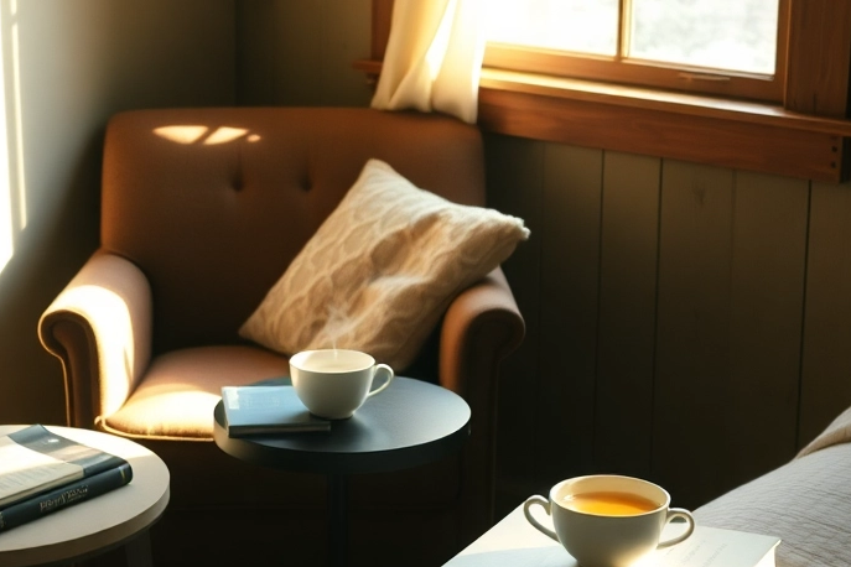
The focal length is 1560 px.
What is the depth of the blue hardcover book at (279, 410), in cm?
236.3
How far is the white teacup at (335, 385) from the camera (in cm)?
232.8
